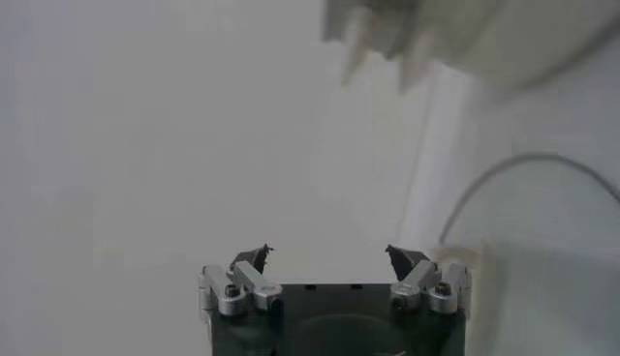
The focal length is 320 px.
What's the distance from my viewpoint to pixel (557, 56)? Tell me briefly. Looks like 24 cm.
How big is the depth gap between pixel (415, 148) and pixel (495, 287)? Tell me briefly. By about 26 cm.
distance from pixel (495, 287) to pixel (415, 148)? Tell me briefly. It's about 31 cm.
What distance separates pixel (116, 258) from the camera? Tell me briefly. It's roughly 56 cm from the lens.
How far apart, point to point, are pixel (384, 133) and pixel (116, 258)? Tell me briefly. That's roughly 53 cm.
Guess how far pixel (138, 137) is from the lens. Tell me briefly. About 58 cm.
